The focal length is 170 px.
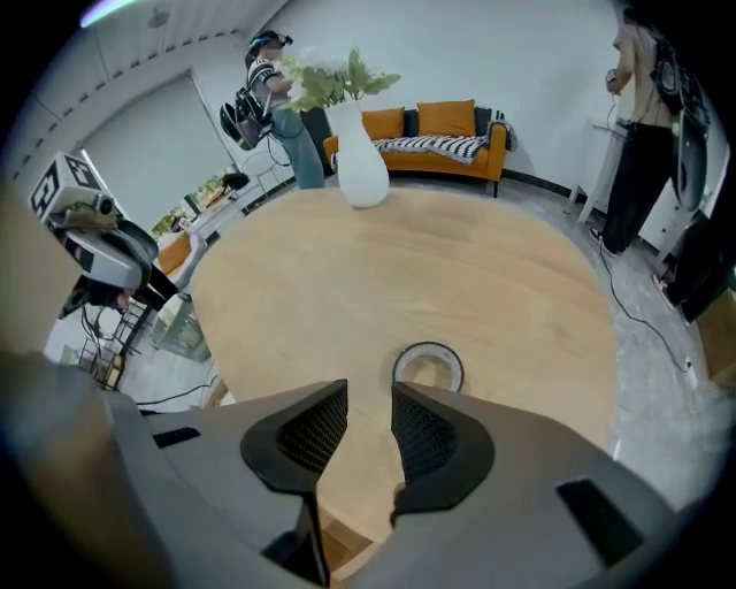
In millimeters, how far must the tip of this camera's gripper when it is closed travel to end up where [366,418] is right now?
52

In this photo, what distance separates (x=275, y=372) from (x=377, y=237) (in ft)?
0.760

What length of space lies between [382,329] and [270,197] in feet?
10.447

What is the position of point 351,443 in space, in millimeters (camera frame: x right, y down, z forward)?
(-14, 119, 116)

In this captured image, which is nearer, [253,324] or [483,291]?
[483,291]

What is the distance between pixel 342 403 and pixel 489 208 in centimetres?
35.9

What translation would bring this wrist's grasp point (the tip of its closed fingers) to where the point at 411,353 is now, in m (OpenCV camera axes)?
(0.043, -0.004, 0.037)

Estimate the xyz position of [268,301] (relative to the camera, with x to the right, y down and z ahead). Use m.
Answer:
(-0.149, 0.008, 0.237)

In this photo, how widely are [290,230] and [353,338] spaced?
1.039 feet

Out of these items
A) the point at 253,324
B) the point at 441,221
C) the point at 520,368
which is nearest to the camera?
the point at 520,368

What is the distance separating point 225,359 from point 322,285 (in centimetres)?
17.2

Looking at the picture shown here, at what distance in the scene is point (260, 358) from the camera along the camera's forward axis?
0.182 metres

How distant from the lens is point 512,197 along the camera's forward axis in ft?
3.465

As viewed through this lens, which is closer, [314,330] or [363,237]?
[314,330]

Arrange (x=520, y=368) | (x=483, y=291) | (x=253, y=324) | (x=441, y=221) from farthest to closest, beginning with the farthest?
1. (x=441, y=221)
2. (x=253, y=324)
3. (x=483, y=291)
4. (x=520, y=368)

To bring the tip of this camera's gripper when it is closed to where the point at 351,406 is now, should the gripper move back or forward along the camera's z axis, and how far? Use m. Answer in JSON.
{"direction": "forward", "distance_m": 0.028}

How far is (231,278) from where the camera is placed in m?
0.309

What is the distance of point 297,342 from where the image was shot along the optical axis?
185mm

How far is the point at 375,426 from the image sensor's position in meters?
0.121

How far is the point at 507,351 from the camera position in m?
0.128

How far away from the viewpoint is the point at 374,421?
0.124 m

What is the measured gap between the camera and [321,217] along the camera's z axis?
358mm

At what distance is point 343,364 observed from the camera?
0.159 metres

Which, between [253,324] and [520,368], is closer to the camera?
[520,368]

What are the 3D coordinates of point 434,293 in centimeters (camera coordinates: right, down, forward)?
(7.1, -0.3, 18.3)

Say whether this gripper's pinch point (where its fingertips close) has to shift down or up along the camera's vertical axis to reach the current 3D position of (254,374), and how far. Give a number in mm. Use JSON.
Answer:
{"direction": "down", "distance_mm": 37}

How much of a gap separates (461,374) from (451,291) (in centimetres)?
8.8
